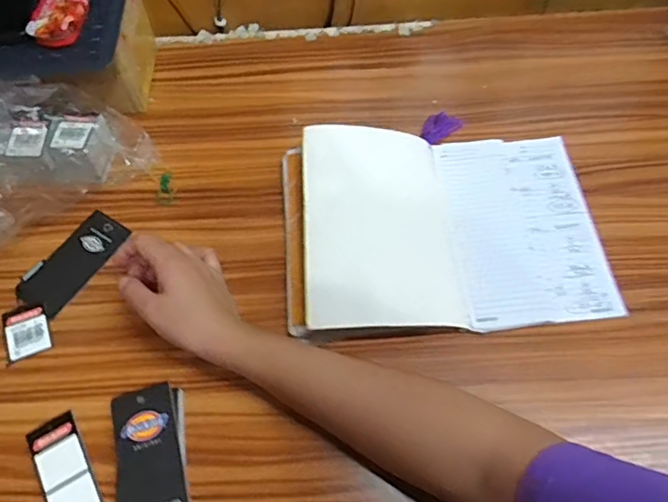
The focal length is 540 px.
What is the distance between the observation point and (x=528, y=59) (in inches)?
24.56

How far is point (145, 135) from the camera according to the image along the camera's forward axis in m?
0.571

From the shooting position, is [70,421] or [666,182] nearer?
[70,421]

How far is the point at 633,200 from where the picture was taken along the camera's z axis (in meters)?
0.525

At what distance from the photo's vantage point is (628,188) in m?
0.533

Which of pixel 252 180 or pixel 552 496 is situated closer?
pixel 552 496

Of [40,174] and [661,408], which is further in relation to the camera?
[40,174]

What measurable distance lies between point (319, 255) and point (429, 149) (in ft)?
0.575

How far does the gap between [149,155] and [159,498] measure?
33.8 centimetres

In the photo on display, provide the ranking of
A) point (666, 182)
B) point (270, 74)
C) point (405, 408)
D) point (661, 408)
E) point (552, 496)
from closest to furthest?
point (552, 496) < point (405, 408) < point (661, 408) < point (666, 182) < point (270, 74)

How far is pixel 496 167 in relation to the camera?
0.547 meters

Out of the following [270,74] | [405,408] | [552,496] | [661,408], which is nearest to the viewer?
[552,496]

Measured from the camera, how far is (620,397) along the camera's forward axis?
1.430 ft

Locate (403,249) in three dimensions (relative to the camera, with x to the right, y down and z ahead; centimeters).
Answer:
(6.3, -0.2, 49.1)

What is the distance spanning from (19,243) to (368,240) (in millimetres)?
347

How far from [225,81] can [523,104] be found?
342 mm

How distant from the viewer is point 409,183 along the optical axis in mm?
521

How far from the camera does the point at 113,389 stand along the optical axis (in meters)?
0.461

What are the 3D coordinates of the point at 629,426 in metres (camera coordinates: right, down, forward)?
(0.233, 0.138, 0.425)

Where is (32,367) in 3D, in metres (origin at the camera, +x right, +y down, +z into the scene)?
(-0.265, 0.102, 0.474)

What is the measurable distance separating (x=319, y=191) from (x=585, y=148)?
0.290 metres

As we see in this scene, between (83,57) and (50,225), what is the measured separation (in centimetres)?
16.8

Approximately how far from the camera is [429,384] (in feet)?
1.266
